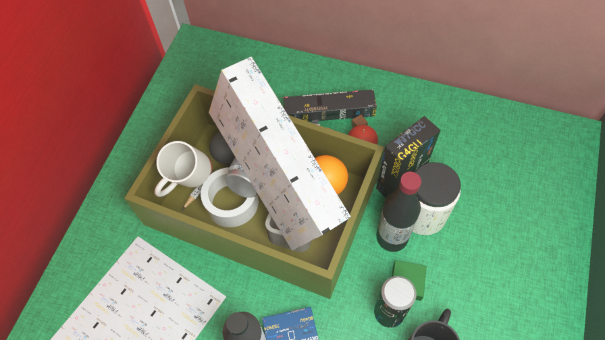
[INFO] distance between the bottle at (400, 214) and the spot at pixel (125, 139) (centimetres): 60
[INFO] 3D dist the jar at (435, 196) to the mug at (435, 329) (centimetres): 21
[INFO] estimated depth of the spot at pixel (334, 214) (centimetres): 78
[INFO] depth reading for the jar at (435, 196) (centimetres): 90
